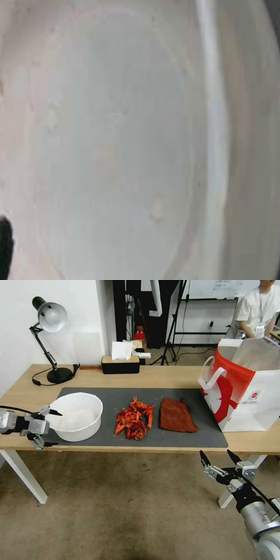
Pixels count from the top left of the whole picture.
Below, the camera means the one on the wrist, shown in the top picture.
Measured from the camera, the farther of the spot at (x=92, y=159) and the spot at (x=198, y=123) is the spot at (x=92, y=159).
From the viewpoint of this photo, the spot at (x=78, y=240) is 26.7 cm away.
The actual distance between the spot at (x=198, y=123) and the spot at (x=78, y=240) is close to 9.0 cm.
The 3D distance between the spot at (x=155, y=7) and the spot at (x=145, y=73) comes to 2.6 cm.
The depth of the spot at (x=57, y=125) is 26.9 cm.
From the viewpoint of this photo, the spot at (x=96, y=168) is 26.1 cm away.
